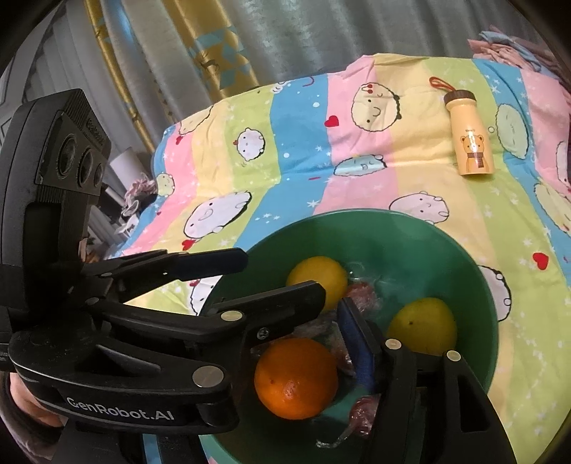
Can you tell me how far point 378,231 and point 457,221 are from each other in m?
0.138

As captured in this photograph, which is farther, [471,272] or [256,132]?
[256,132]

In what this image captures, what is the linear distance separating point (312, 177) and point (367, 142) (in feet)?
0.415

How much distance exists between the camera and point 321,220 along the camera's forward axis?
19.1 cm

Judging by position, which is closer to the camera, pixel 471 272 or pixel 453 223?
pixel 471 272

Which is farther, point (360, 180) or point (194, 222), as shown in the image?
point (194, 222)

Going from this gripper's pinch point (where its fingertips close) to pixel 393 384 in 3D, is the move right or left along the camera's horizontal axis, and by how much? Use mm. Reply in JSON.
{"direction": "right", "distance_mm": 35}

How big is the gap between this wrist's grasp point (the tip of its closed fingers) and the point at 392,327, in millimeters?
76

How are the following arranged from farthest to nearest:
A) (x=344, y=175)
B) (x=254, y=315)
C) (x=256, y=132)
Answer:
(x=256, y=132), (x=344, y=175), (x=254, y=315)

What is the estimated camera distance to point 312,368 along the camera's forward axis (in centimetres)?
12.7

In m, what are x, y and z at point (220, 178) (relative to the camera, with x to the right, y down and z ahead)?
(-0.160, -0.167, 0.524)

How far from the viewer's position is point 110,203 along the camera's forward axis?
1.077 meters

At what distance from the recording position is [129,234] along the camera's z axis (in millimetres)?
650

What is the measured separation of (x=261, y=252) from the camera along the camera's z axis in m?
0.197

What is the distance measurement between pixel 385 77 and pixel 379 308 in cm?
37.8

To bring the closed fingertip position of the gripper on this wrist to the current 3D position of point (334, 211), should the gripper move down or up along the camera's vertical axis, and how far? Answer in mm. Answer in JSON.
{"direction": "up", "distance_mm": 65}

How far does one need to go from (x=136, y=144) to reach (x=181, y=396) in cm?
144.7

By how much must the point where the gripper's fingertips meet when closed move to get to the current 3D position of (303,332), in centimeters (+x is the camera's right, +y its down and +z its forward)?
(1.6, 3.9, 4.9)

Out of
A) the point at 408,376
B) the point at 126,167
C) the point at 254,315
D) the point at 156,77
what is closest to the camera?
the point at 408,376

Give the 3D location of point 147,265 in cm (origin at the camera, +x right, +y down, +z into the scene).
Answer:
(-8.2, 1.3, 11.5)

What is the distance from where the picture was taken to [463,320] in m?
0.103

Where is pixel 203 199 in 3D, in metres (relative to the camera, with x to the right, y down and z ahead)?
(-0.202, -0.113, 0.523)

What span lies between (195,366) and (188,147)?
1.979 feet

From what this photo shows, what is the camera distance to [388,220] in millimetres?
164

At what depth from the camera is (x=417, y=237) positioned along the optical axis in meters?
0.148

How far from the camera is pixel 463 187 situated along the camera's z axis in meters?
0.239

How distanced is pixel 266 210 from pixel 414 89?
0.357 metres
